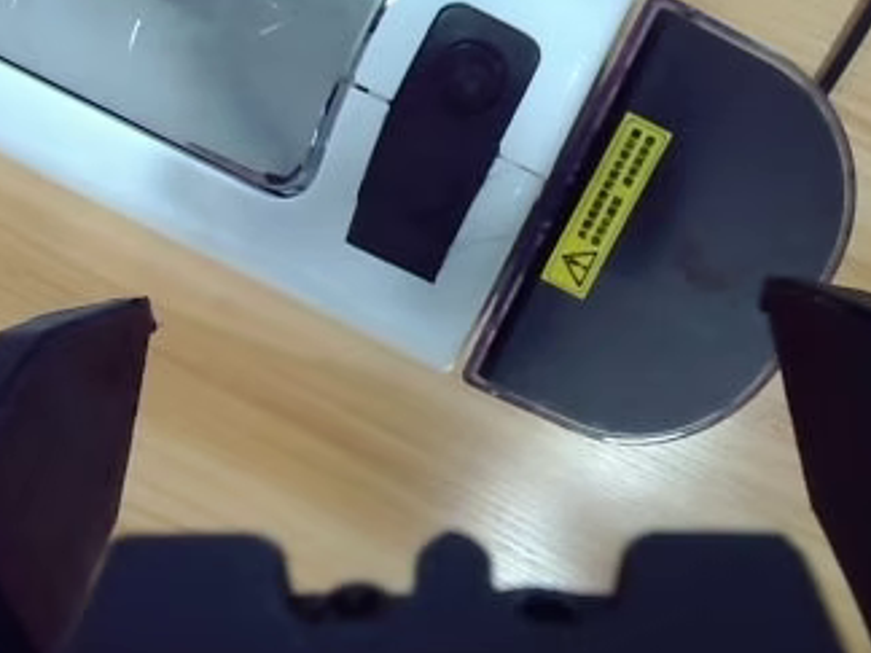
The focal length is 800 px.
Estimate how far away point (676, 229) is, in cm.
19.5
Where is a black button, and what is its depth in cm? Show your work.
Pixel: (452, 108)
Endpoints: (380, 256), (497, 23)
Apparent span = √((497 − 380)² + (256 − 23)²) = 261 px
Real span ≈ 4.7 cm
Distance from the camera = focal length × real span ÷ apparent span = 800 × 4.7 ÷ 261 = 14.4 cm
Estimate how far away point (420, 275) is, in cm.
15.5
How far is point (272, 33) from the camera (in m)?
0.15
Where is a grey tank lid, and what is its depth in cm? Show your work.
Pixel: (670, 229)
Endpoints: (589, 435), (784, 63)
Apparent span = √((784 − 589)² + (435 − 63)²) = 420 px
Real span ≈ 10.0 cm
Distance from the camera = focal length × real span ÷ apparent span = 800 × 10.0 ÷ 420 = 19.0 cm
